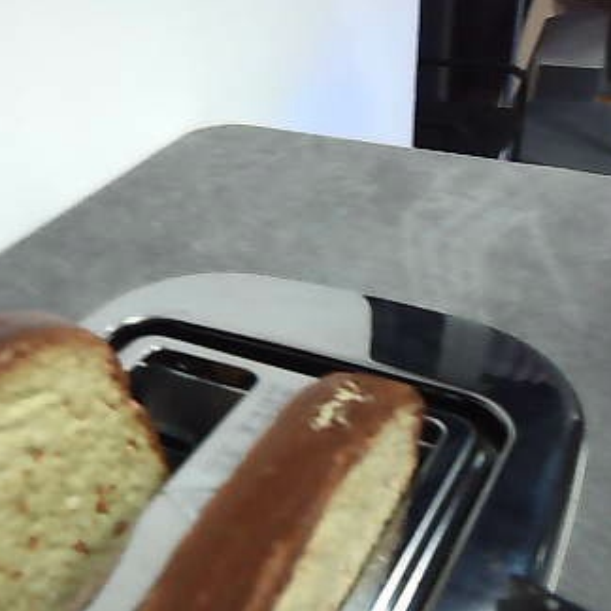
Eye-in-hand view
If the photo were rotated 90 degrees counterclockwise, would the cream toaster at column 495, row 549 appear above or below the bread at column 259, row 585?
above
If someone accidentally deleted half the image and the cream toaster at column 495, row 549 vanished, which half went, left or right?
right
